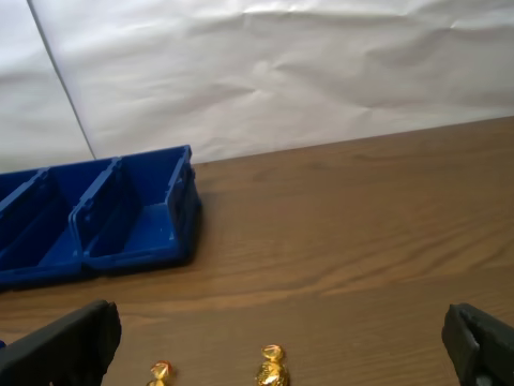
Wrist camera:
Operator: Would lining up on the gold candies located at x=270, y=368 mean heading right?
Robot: no
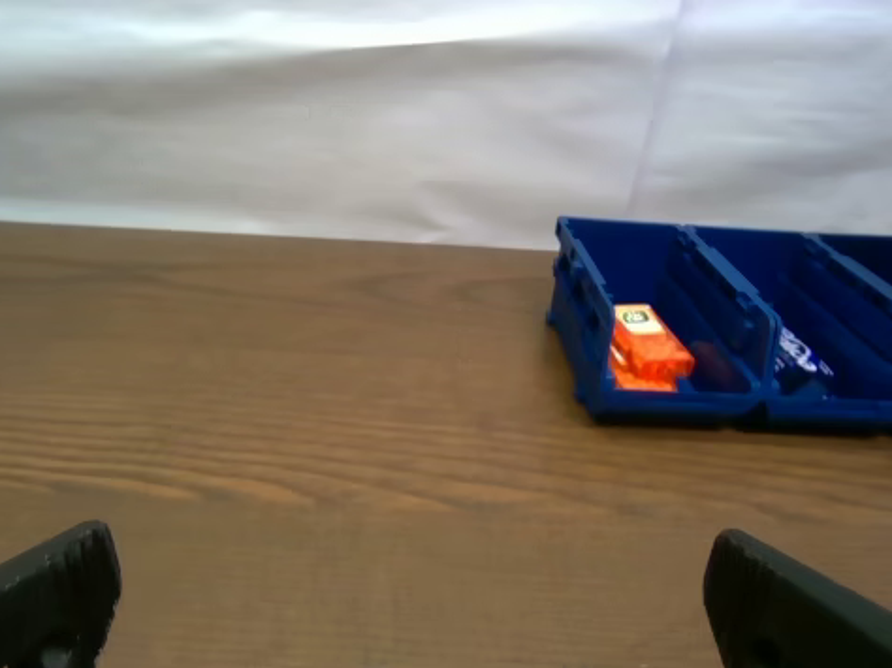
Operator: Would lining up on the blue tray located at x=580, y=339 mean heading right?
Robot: yes
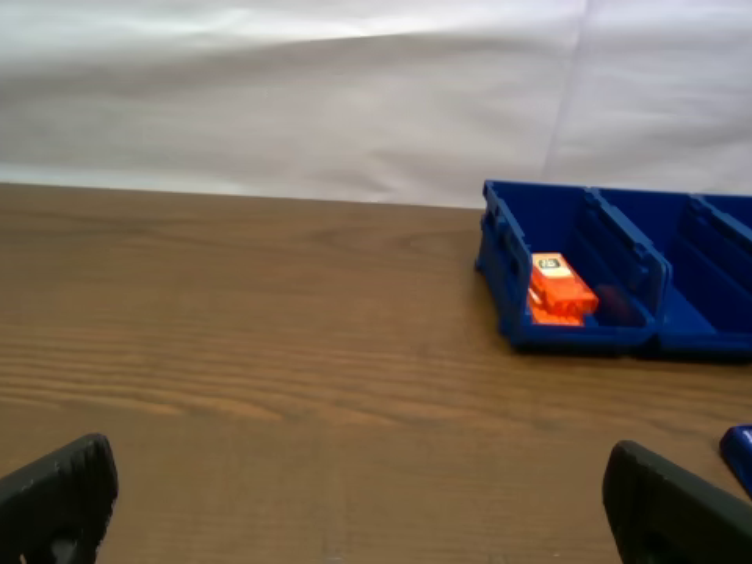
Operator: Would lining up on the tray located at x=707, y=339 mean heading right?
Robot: yes
